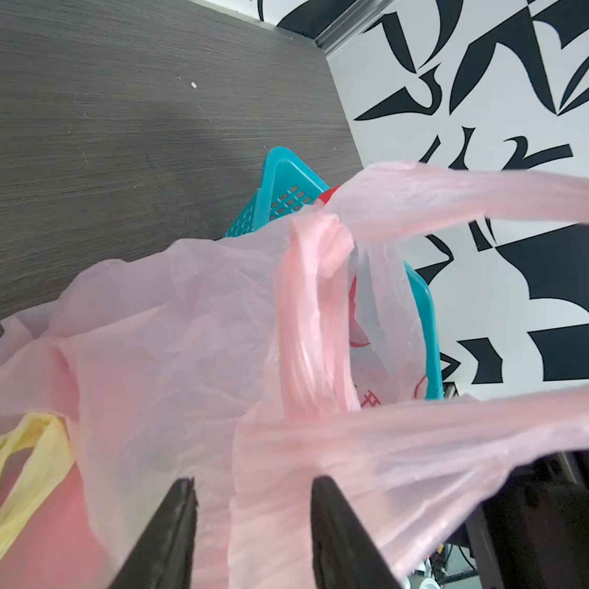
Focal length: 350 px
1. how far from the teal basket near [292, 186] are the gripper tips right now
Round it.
approximately 0.30 m
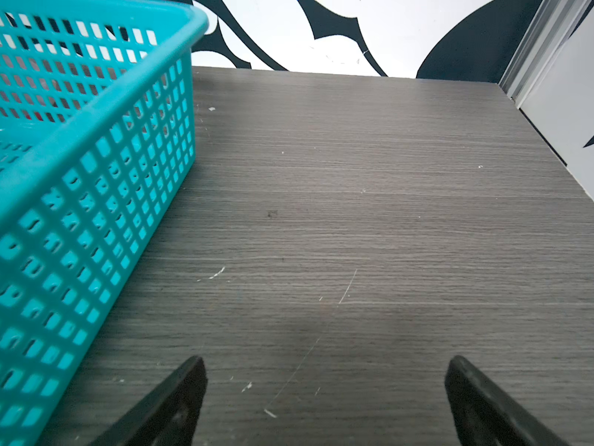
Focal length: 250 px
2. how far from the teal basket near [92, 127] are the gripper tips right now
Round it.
approximately 0.13 m
